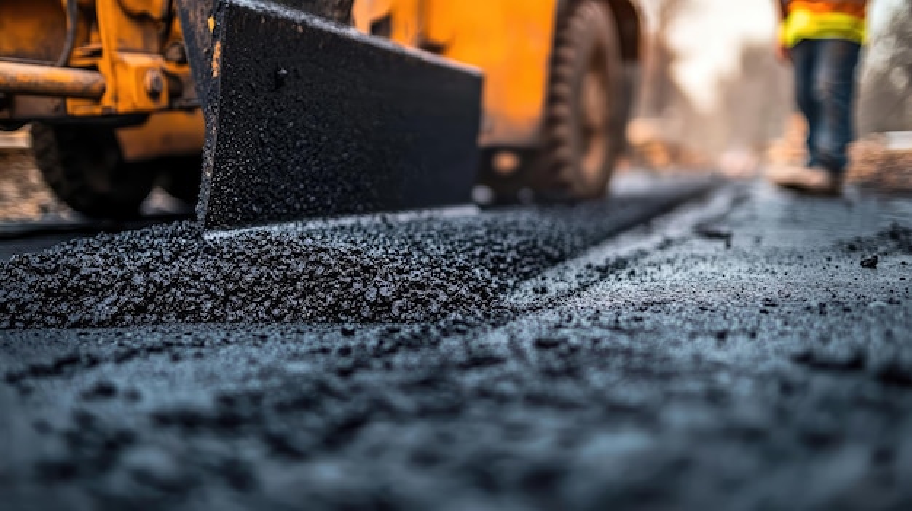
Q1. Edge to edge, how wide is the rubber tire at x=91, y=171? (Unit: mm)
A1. Around 396 millimetres across.

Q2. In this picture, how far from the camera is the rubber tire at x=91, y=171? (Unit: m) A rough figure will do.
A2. The camera is 4.16 metres from the rubber tire at x=91, y=171.

